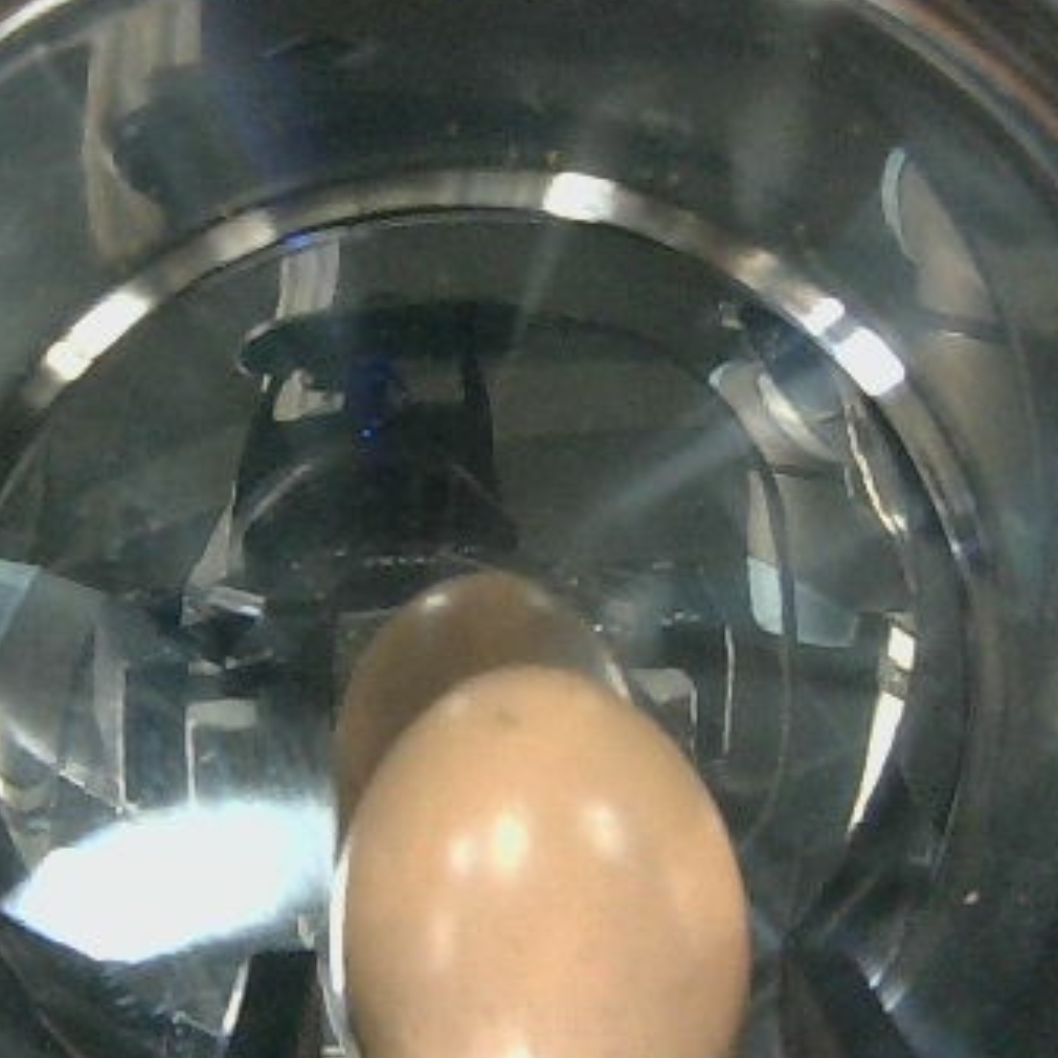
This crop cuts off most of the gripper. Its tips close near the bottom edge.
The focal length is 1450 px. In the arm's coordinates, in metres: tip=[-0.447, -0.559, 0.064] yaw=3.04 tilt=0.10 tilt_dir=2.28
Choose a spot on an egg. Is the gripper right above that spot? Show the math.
Egg: pixel (541, 905)
Where the gripper would land: (547, 1032)
Gap right in the picture ~ -0.005 m
Gap up in the picture ~ 0.026 m
Picture right, in the arm's axes = (cos(yaw), sin(yaw)) = (cos(3.04), sin(3.04)) = (-0.995, 0.101)
Picture up, in the arm's axes = (-sin(yaw), cos(yaw)) = (-0.101, -0.995)
Move = gap right * picture right + gap up * picture up = -0.005 * (-0.995, 0.101) + 0.026 * (-0.101, -0.995) = (0.002, -0.026) m
Goal = tip + move = (-0.447, -0.559) + (0.002, -0.026) = (-0.445, -0.585) m
Length of the move = sqrt(0.002**2 + (-0.026)**2) = 0.026 m
Lined up (within 0.02 m)? 0.026 >= 0.02, so no
